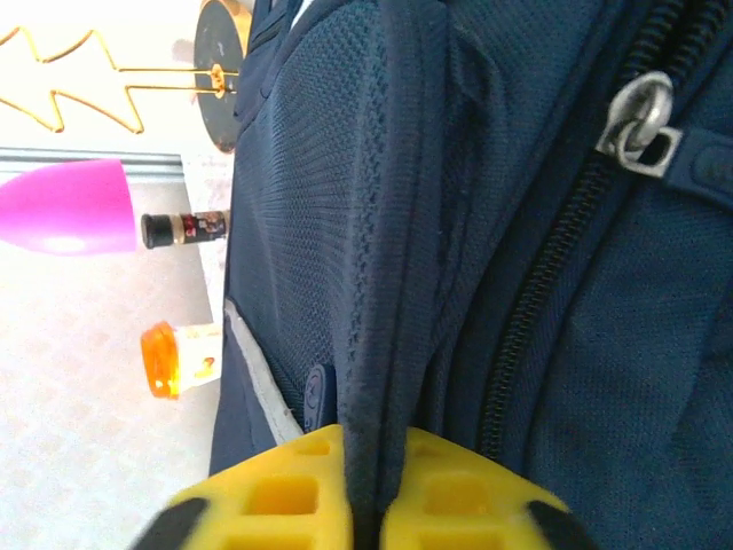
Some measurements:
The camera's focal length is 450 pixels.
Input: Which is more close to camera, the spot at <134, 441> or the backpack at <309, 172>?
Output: the backpack at <309, 172>
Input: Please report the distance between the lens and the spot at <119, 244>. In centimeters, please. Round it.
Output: 39 centimeters
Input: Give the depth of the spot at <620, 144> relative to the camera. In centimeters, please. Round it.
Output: 8 centimeters
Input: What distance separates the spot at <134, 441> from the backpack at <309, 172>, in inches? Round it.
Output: 27 inches
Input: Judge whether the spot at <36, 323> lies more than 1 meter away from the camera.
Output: no
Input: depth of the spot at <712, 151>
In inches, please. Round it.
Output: 3 inches
